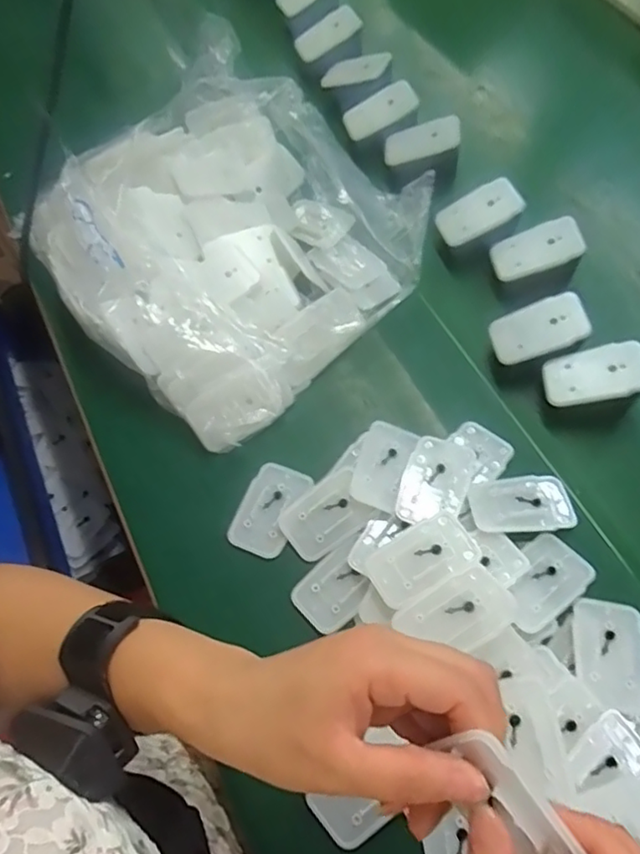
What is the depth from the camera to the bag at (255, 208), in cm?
50.7
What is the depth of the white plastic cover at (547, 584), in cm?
40.1
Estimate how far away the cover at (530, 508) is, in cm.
42.4
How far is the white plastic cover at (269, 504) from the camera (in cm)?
44.9
